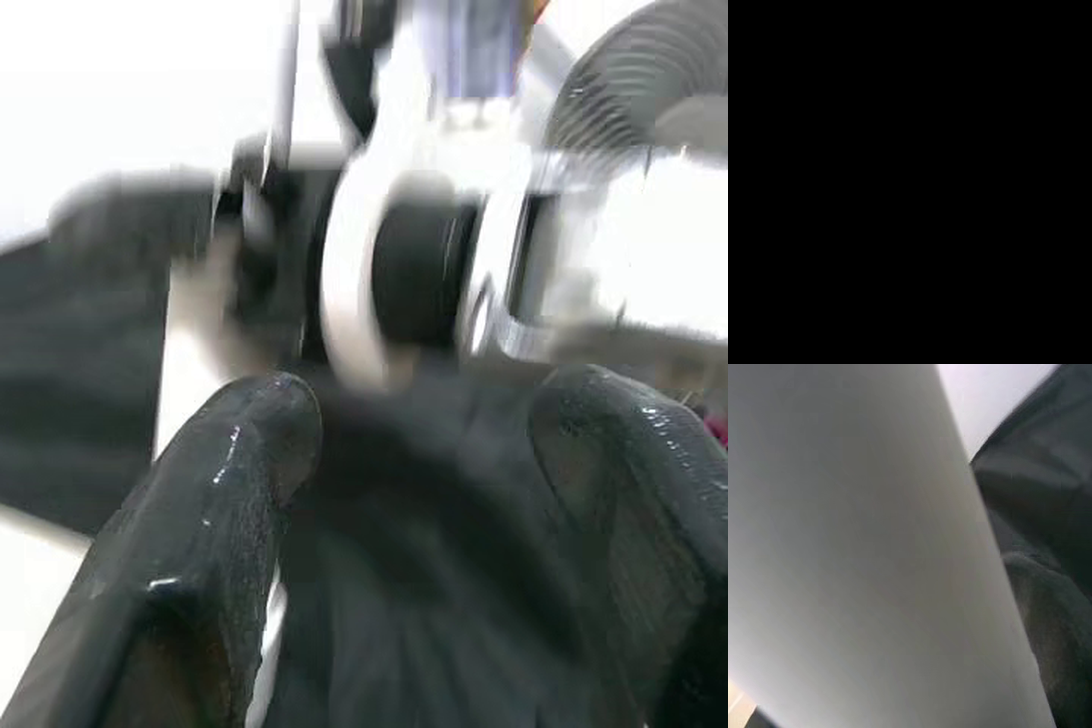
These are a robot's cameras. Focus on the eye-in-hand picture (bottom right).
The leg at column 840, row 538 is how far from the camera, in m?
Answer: Depth: 0.060 metres.
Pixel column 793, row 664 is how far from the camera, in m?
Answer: Depth: 0.072 metres.
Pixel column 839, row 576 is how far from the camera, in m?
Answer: Depth: 0.062 metres.
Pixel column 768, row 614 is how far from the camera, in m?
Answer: Depth: 0.066 metres.
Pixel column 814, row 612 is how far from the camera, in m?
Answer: Depth: 0.063 metres.
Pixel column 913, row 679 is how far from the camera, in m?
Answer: Depth: 0.051 metres.
